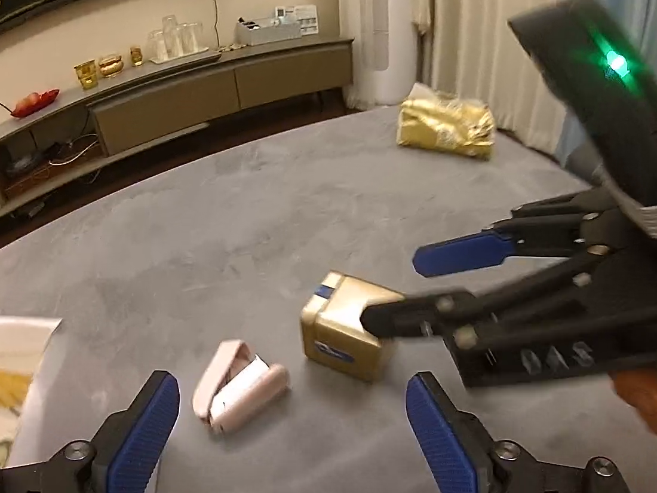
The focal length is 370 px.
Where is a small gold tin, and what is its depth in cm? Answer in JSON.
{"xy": [343, 336], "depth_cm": 20.7}
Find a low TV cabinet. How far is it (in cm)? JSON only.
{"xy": [113, 124], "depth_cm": 117.9}
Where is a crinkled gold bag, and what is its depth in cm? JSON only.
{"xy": [447, 127], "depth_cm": 42.5}
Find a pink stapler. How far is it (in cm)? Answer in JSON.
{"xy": [238, 393], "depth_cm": 20.8}
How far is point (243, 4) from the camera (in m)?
1.403
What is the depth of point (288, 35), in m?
1.499
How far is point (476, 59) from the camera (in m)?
1.402
